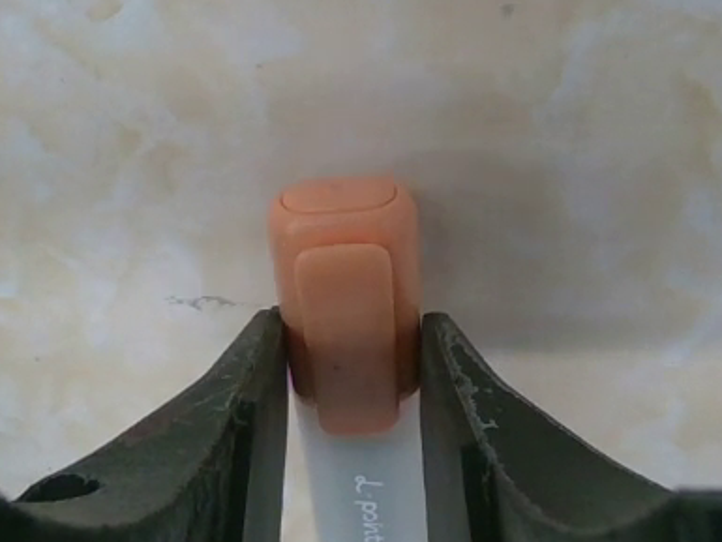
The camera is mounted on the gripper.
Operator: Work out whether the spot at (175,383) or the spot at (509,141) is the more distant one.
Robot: the spot at (175,383)
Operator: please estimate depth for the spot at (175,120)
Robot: 14.4 cm
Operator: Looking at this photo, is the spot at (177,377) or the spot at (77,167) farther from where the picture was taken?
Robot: the spot at (177,377)
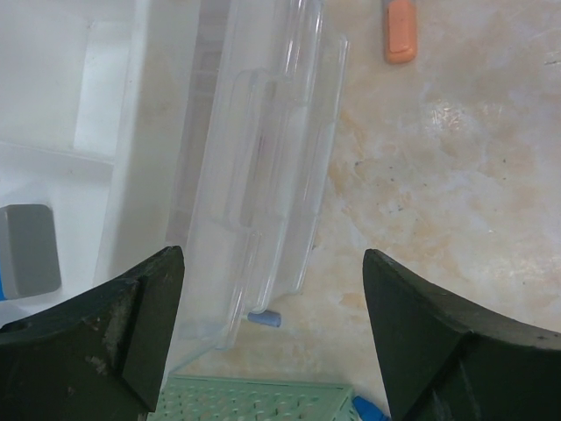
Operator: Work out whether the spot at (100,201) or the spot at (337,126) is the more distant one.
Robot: the spot at (337,126)
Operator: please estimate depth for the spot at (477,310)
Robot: 8.8 cm
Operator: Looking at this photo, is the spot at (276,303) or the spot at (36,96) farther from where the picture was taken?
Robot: the spot at (276,303)
